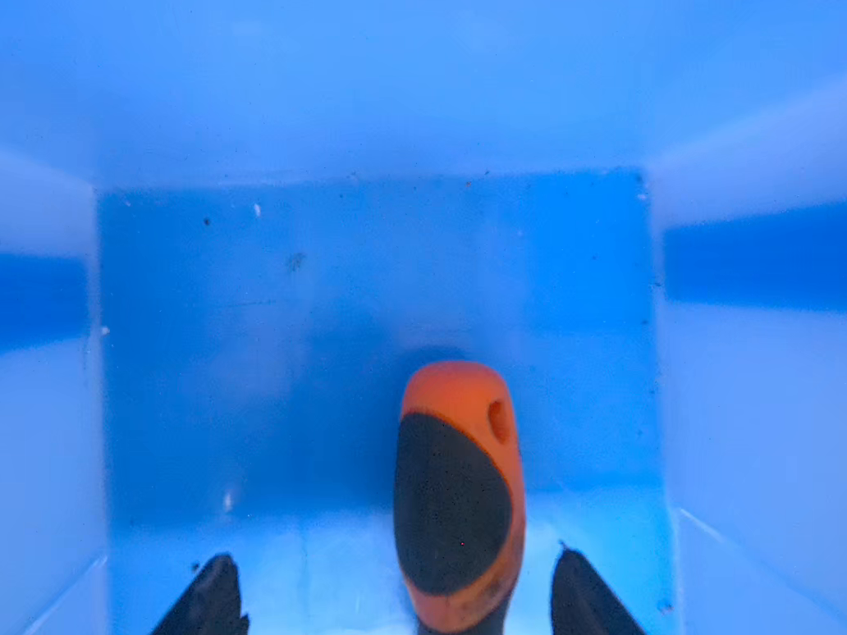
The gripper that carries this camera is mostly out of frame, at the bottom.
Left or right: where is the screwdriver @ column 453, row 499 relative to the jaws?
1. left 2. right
2
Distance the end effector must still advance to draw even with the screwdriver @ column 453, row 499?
1.1 cm
